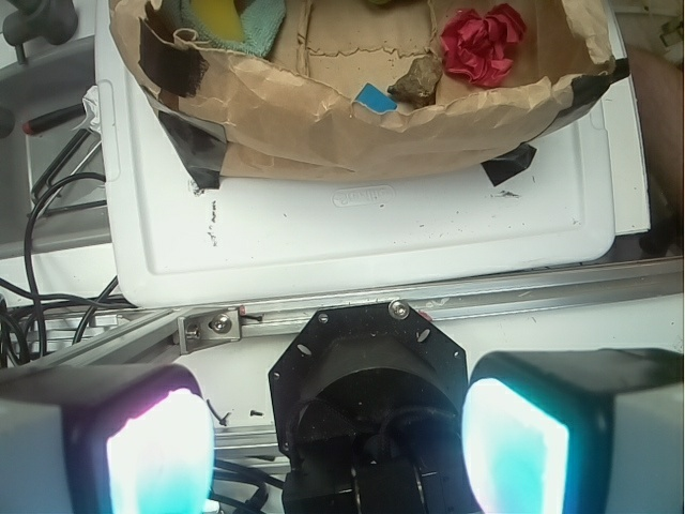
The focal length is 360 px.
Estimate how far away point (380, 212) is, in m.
0.291
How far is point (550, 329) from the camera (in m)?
0.286
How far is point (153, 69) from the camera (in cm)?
18.1
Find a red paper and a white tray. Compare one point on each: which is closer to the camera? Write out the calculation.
Red paper: pixel (483, 43), depth ≈ 25.2 cm
White tray: pixel (375, 230), depth ≈ 29.1 cm
Compare the depths: 25.2 < 29.1
Closer to the camera: red paper
